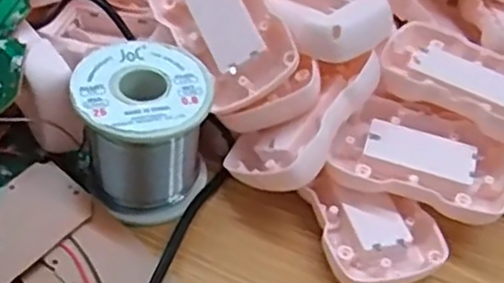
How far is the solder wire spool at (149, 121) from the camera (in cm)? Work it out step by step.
Opposite edges: (138, 40), (138, 224)
True size ~ 8.9 cm
Size in pixels = 224 - 40 = 184 px
Focal length ~ 670 px
Depth = focal length * true size / size in pixels = 670 * 8.9 / 184 = 32.4 cm
